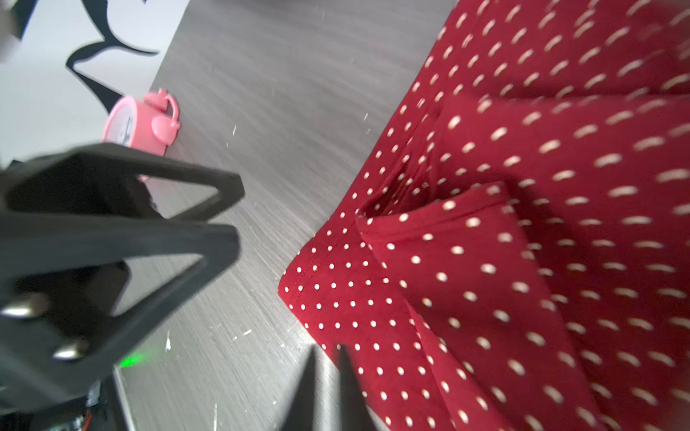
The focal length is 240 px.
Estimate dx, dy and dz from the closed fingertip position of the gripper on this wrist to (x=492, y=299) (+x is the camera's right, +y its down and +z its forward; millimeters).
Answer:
(67, -19, 5)

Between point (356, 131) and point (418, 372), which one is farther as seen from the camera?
point (356, 131)

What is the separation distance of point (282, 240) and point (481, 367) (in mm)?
168

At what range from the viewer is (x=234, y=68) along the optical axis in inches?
11.73

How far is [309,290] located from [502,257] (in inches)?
4.86

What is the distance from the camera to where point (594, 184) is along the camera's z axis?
9.6 centimetres

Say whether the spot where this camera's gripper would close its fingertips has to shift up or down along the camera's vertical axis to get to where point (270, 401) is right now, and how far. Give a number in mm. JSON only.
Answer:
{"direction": "down", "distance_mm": 96}

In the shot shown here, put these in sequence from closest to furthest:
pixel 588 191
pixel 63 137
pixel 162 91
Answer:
pixel 588 191, pixel 162 91, pixel 63 137

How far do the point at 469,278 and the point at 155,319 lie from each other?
5.17 inches

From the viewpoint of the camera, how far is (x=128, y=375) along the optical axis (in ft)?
1.013

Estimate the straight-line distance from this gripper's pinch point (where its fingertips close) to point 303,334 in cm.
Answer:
11.4

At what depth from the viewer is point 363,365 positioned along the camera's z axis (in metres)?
0.153

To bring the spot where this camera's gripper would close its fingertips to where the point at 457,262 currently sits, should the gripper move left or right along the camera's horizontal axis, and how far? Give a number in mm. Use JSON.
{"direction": "right", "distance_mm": 56}

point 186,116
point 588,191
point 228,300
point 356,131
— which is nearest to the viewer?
point 588,191

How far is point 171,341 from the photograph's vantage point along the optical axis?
27.9 cm

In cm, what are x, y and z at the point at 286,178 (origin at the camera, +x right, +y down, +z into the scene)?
(-4.2, -3.5, 23.1)

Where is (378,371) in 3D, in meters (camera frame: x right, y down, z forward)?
(0.029, 0.089, 0.148)

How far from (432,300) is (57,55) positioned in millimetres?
583

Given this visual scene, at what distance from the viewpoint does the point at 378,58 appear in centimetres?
20.3

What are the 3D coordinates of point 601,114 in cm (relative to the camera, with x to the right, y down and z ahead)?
(10.3, -3.7, 9.2)

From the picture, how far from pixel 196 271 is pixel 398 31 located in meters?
0.222

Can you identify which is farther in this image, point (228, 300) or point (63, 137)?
point (63, 137)

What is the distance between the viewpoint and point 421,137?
162 mm

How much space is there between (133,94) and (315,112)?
425 millimetres

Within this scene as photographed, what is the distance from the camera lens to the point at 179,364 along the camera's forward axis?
26.7cm

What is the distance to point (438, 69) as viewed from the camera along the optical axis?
0.538ft

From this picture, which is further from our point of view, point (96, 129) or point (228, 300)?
point (96, 129)
